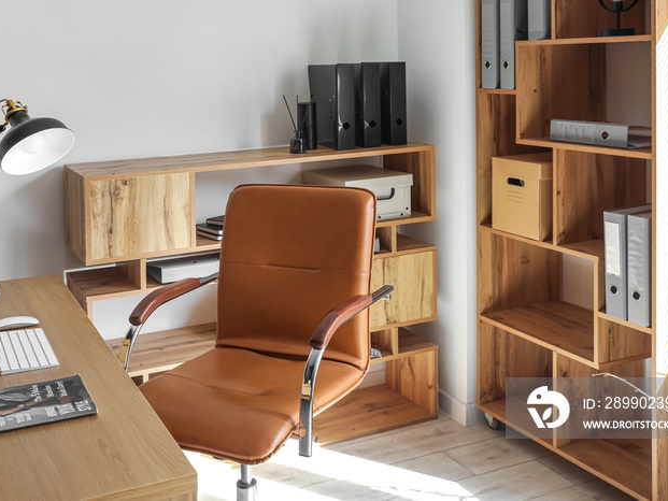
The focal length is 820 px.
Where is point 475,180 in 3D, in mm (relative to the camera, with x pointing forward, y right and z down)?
(3251, 564, -280)

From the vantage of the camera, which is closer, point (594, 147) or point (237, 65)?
point (594, 147)

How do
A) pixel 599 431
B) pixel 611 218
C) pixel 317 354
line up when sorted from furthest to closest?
pixel 599 431 > pixel 611 218 > pixel 317 354

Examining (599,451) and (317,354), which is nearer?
(317,354)

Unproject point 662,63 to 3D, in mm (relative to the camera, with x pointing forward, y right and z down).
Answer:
(2340, 939, -534)

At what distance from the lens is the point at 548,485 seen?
2.90 metres

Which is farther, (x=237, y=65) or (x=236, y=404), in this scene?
(x=237, y=65)

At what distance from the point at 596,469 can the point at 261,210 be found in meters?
1.46

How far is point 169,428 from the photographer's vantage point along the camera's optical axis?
2.14 meters

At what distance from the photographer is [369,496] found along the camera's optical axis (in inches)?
113

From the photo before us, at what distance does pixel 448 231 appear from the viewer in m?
3.39

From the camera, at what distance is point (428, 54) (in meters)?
3.38

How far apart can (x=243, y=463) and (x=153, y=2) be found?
1.90m

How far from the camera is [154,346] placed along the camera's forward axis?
3179 millimetres

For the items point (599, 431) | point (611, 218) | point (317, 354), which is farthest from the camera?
point (599, 431)

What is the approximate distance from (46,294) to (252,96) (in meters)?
1.26

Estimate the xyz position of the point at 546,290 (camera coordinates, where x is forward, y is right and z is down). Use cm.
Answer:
(341, 89, 17)

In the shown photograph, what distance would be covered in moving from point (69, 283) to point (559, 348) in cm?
184

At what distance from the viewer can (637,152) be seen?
2459 mm

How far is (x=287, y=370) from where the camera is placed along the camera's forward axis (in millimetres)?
2459

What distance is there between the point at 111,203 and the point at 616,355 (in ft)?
5.92

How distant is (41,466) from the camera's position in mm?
1401

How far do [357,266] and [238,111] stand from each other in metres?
1.17
